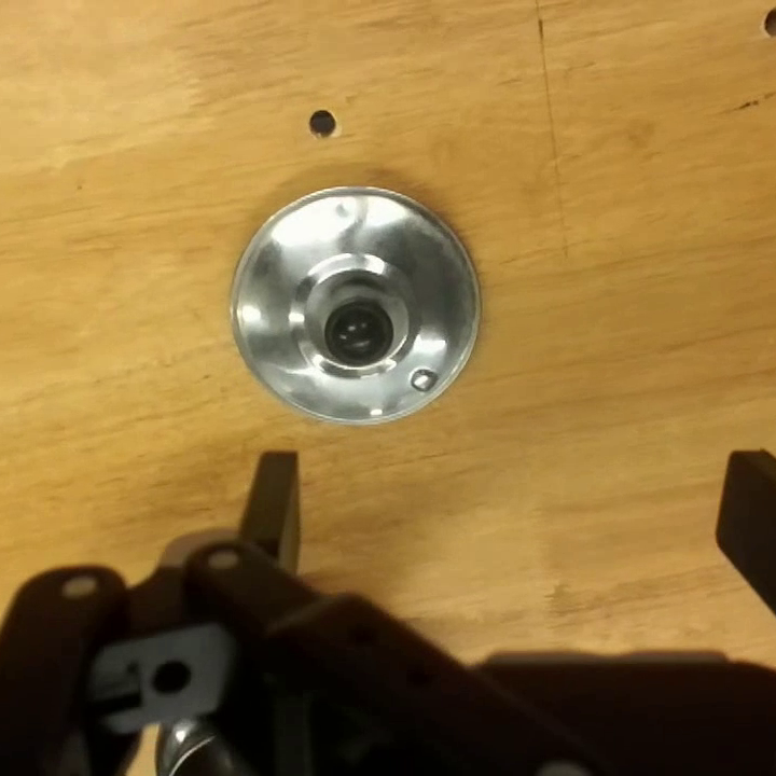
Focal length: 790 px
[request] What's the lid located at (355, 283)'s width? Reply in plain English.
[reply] The lid located at (355, 283) is roughly 0.094 m across.
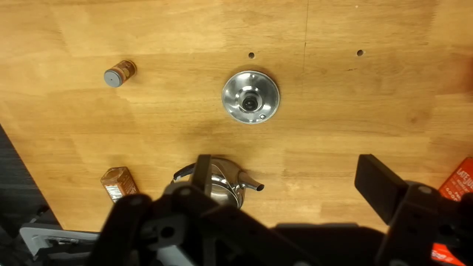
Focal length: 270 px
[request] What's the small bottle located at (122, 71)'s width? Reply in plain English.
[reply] The small bottle located at (122, 71) is roughly 0.029 m across.
